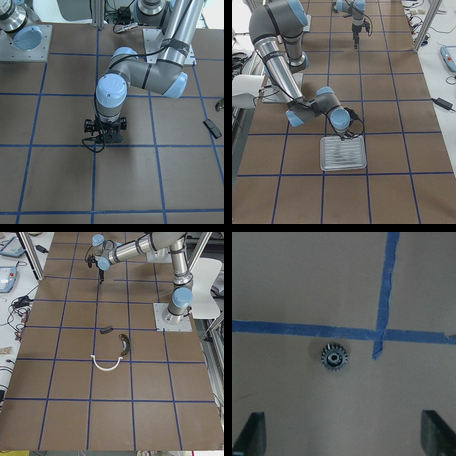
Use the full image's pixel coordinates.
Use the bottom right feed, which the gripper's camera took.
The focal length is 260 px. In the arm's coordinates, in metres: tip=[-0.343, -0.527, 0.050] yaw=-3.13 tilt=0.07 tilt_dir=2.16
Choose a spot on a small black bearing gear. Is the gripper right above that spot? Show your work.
Small black bearing gear: at (333, 357)
Going straight down, the gripper lands at: (333, 378)
Gap right in the picture ≈ 0.000 m
Gap up in the picture ≈ 0.020 m
Picture right, in the arm's axes = (cos(yaw), sin(yaw)) = (cos(-3.13), sin(-3.13)) = (-1.000, -0.012)
Picture up, in the arm's axes = (-sin(yaw), cos(yaw)) = (0.012, -1.000)
Move = gap right × picture right + gap up × picture up = 0.000 × (-1.000, -0.012) + 0.020 × (0.012, -1.000) = (0.000, -0.020) m
Goal = tip + move = (-0.343, -0.527) + (0.000, -0.020) = (-0.343, -0.547) m
Distance to move = √(0.000² + (-0.020)²) = 0.02000 m
Lined up (within 0.02 m)? 0.02000 ≥ 0.02, so no
